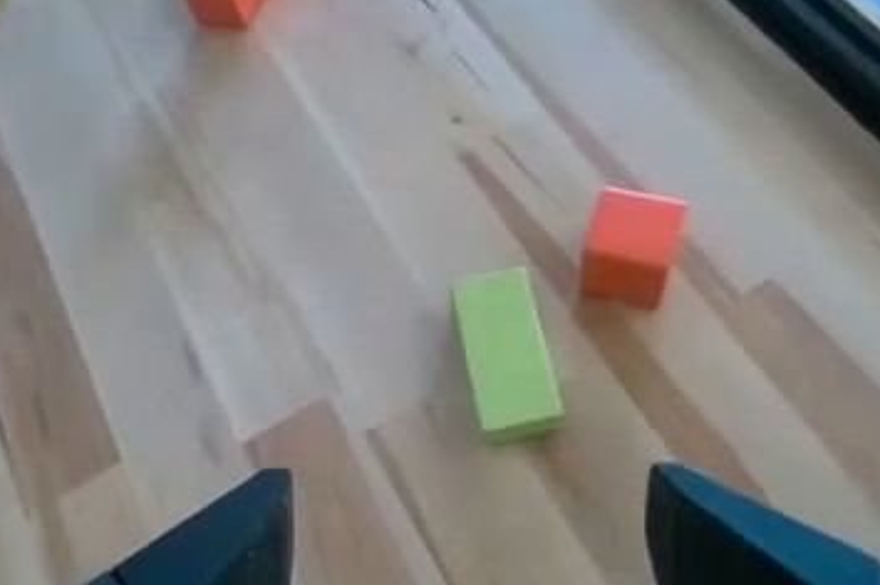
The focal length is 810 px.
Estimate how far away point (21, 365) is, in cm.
34.3
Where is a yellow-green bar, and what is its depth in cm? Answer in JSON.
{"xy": [509, 355], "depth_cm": 29.1}
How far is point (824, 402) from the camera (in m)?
0.28
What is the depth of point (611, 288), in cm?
30.2
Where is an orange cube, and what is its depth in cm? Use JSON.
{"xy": [633, 241], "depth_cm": 28.3}
